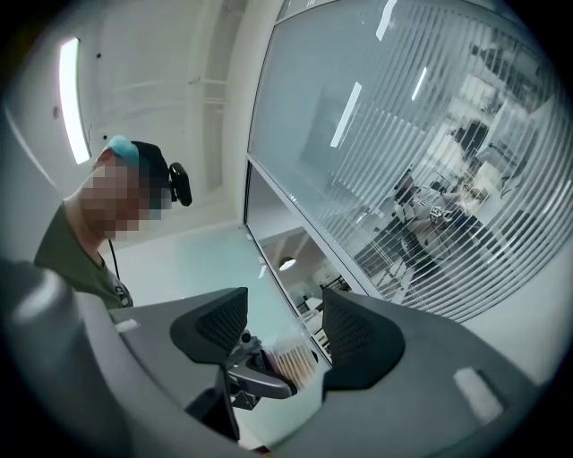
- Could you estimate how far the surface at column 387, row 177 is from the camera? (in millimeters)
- 360 mm
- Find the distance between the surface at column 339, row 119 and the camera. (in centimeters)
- 41.6 cm
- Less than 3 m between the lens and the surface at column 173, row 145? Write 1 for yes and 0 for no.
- 1
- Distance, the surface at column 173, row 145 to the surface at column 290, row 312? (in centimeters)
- 251.9 cm
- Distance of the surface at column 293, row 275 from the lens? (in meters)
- 4.107 m
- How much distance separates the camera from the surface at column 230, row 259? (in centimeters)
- 136.4 cm
